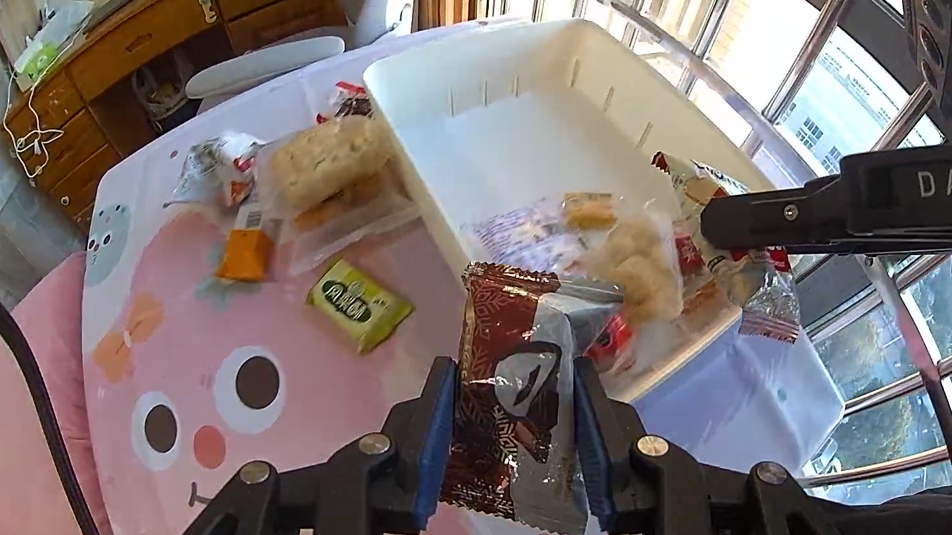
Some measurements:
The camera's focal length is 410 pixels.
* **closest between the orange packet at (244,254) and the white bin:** orange packet
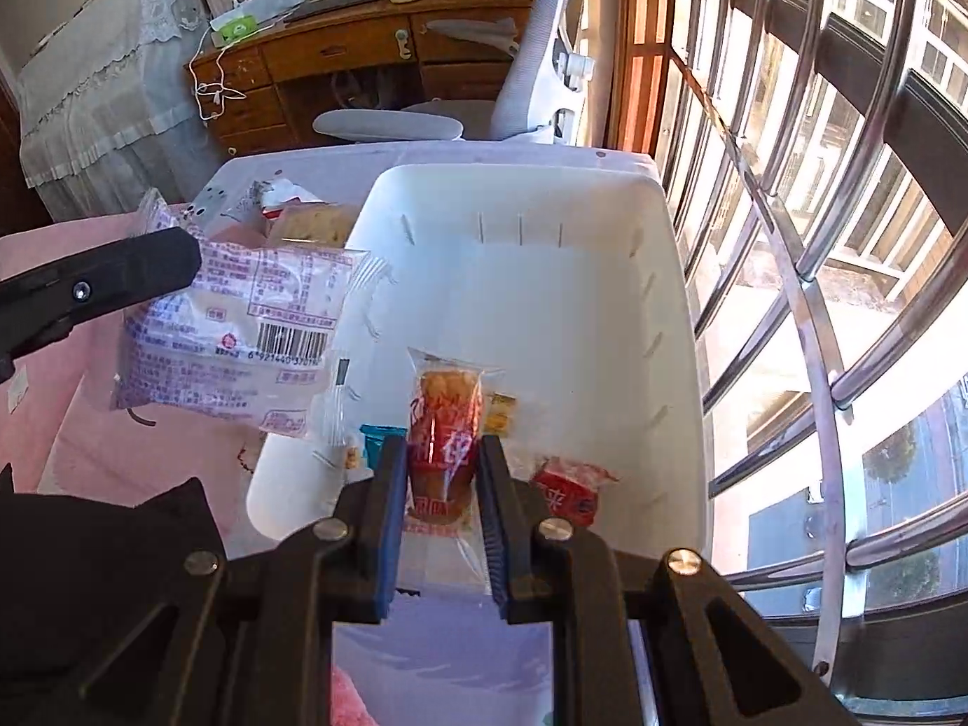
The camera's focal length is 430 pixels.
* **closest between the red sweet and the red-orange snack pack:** red-orange snack pack
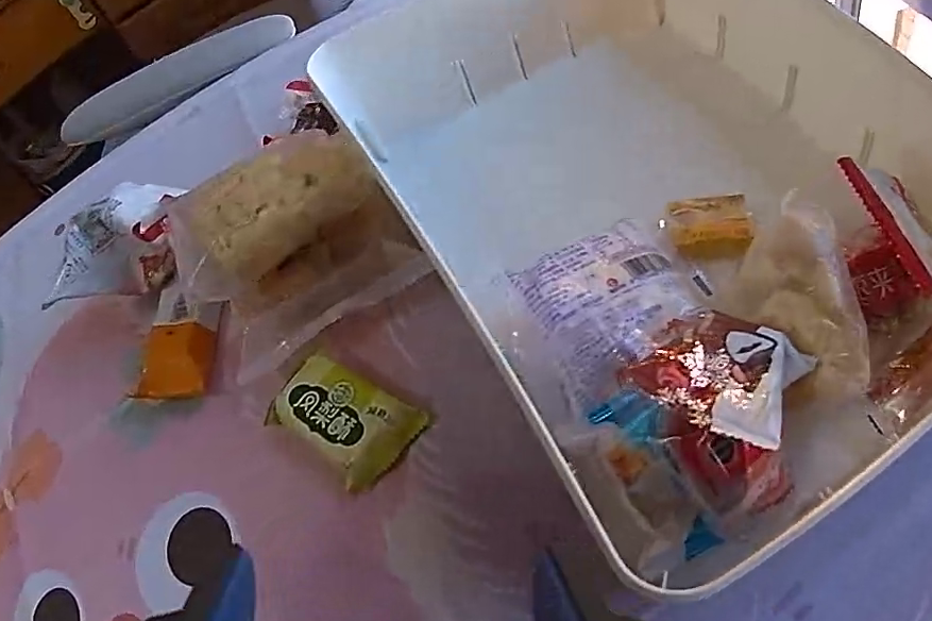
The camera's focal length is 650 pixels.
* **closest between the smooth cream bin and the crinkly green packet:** crinkly green packet
